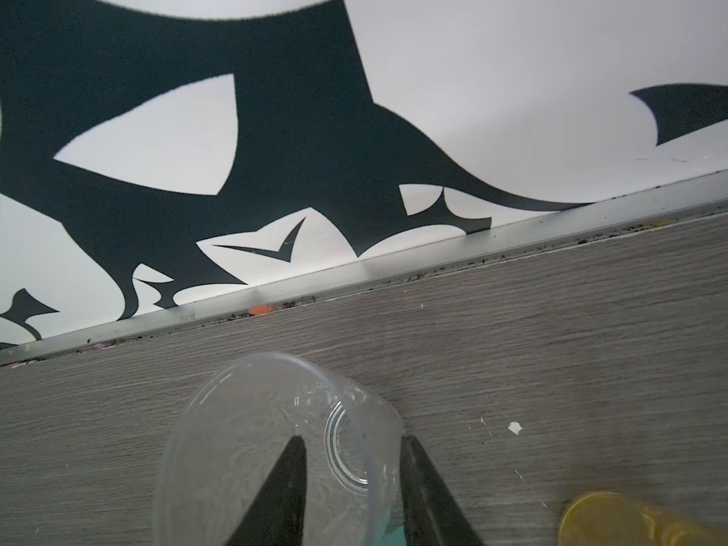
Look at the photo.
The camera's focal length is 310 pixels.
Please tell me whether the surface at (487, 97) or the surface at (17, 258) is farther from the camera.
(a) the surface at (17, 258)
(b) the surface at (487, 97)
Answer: a
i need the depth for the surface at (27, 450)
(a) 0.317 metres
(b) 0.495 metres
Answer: a
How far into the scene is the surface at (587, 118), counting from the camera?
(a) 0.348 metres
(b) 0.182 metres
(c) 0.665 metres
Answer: b
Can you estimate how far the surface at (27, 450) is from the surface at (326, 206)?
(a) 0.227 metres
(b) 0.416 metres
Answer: b
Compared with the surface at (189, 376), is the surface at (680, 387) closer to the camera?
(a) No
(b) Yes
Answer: b
